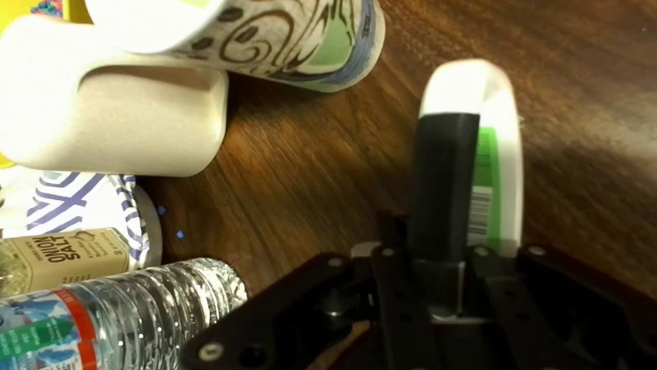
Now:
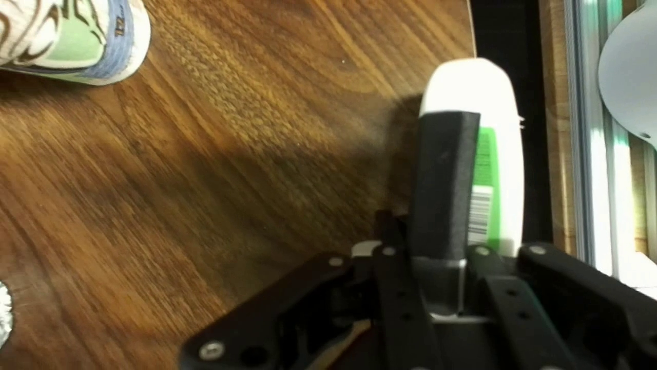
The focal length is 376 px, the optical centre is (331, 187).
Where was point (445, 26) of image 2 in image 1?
out of view
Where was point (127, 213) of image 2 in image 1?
[354, 221]
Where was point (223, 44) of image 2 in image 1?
[467, 32]
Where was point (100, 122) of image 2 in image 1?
[331, 128]
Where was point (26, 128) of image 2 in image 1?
[267, 138]
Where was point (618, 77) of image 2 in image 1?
out of view
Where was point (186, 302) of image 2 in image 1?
hidden
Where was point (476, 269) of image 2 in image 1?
on the gripper
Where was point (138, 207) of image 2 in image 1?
[366, 216]
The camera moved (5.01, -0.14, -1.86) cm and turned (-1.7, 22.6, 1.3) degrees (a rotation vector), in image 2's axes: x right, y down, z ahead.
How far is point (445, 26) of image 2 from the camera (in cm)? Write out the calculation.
Same point in image 1: out of view, so can't triangulate
Estimated depth ≈ 19.5 cm
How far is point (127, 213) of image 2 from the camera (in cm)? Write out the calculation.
Same point in image 1: (354, 221)
Lens distortion: small
Corrected for the turn = (354, 221) rotated by (1.7, -22.6, -1.3) degrees = (202, 212)
Shift in x = 202 - 127 = 75 px
Pixels from centre = 202 - 331 = -129 px
Depth = (focal length × move right - pixels from centre × move ahead) / shift = (376 × 5.01 - (-129) × (-1.86)) / 75 = (1883.76 - 239.94) / 75 = 1643.82 / 75 = 21.9 cm
